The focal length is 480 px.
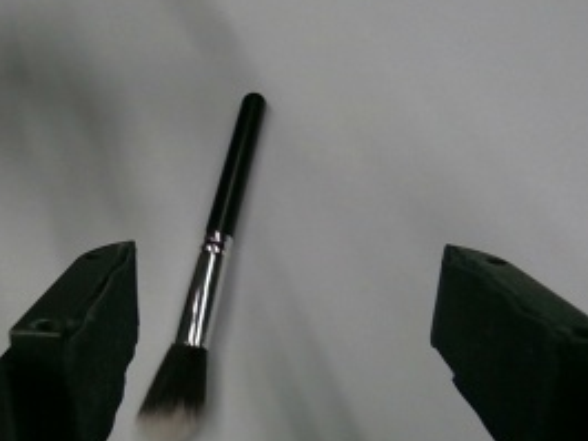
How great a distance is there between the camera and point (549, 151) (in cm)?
21.8

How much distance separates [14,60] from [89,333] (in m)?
0.237

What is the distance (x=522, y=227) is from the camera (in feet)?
0.661

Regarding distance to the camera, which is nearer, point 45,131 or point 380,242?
point 380,242

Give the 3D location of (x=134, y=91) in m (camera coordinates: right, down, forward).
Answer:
(-0.080, -0.064, 0.236)

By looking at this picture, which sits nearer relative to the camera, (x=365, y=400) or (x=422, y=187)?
(x=365, y=400)

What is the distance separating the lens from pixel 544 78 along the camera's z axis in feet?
0.779

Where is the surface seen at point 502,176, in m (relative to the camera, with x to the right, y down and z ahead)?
(0.086, -0.018, 0.213)

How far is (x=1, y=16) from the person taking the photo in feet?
0.860

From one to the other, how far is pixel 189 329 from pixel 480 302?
0.112 metres

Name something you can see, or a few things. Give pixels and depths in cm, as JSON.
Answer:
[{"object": "brush", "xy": [214, 262], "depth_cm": 18.5}]

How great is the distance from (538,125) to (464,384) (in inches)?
6.59

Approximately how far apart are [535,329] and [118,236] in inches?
6.54

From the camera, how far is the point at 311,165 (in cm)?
21.6

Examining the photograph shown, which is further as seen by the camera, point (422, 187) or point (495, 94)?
point (495, 94)

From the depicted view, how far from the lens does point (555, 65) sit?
0.241m

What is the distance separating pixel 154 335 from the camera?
0.588 feet

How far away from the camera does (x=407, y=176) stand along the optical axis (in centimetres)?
21.3
